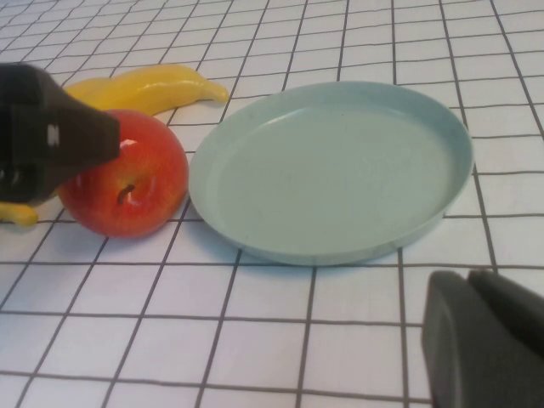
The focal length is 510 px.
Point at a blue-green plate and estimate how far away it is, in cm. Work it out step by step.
Pixel: (340, 170)
Edges: (190, 183), (472, 164)
Apparent size = √((472 - 190)² + (183 - 164)²) = 283 px
Physical size ≈ 18.7 cm
Depth = focal length · physical size / apparent size = 510 · 18.7 / 283 = 33.7 cm
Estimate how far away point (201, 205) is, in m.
0.350
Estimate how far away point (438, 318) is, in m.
0.087
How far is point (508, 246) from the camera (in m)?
0.291
